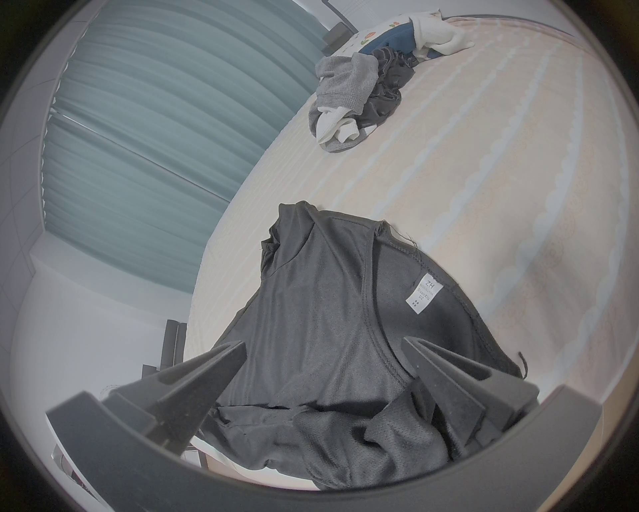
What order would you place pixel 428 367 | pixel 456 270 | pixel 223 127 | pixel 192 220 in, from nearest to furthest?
pixel 428 367
pixel 456 270
pixel 223 127
pixel 192 220

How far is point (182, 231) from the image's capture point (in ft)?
5.10

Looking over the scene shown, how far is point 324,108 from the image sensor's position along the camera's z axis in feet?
0.84

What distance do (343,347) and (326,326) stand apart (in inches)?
1.25

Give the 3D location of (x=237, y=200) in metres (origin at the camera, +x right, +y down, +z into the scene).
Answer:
(-0.536, -0.368, 1.038)

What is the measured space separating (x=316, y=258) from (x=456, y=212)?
0.569ft

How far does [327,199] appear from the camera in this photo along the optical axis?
278 mm

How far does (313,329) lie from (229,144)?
5.301 feet

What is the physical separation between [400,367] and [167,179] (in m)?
1.95

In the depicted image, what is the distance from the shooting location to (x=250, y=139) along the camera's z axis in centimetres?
122.8

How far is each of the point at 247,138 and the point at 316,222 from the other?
1.48 m

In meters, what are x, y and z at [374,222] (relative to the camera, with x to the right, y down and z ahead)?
(0.059, -0.037, 0.180)

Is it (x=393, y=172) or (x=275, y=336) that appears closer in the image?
(x=393, y=172)

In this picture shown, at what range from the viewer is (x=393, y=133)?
225 millimetres

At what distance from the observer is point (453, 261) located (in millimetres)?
124

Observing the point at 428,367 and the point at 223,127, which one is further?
the point at 223,127

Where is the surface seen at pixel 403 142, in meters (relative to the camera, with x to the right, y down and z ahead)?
(0.120, -0.163, 0.205)

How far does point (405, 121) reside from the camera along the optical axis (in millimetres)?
214

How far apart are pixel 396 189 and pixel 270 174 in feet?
1.95

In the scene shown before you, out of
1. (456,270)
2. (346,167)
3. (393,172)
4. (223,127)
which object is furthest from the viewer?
(223,127)

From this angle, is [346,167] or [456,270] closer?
[456,270]

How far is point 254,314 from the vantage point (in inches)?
11.86

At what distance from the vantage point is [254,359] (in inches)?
10.04
